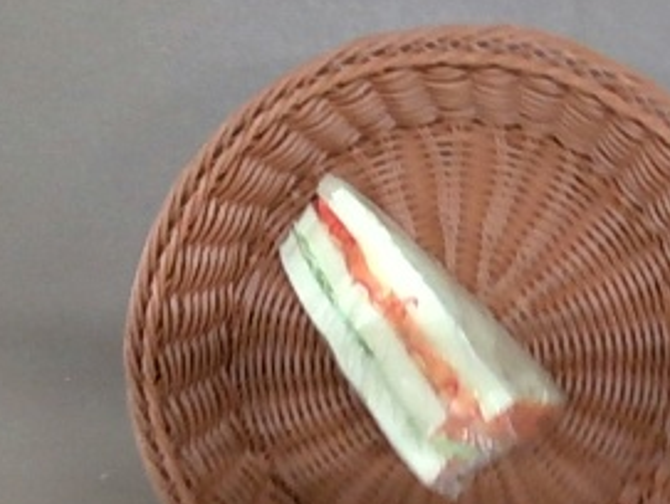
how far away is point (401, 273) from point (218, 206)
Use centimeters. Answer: ~9.5cm
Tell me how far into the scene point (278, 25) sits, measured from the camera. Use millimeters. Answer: It's about 467mm away.
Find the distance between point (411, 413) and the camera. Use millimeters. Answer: 352mm or so.
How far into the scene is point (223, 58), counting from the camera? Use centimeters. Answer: Looks like 47.1cm.
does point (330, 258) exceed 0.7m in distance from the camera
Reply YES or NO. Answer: NO
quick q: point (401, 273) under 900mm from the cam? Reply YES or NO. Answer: YES
